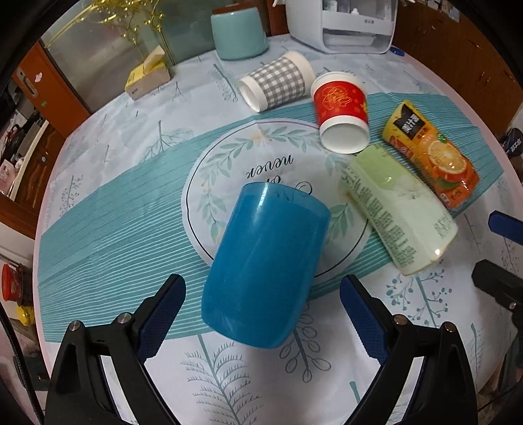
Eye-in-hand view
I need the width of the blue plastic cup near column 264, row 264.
0.069 metres, roughly.
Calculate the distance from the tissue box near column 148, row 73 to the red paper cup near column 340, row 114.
Around 0.404 metres.
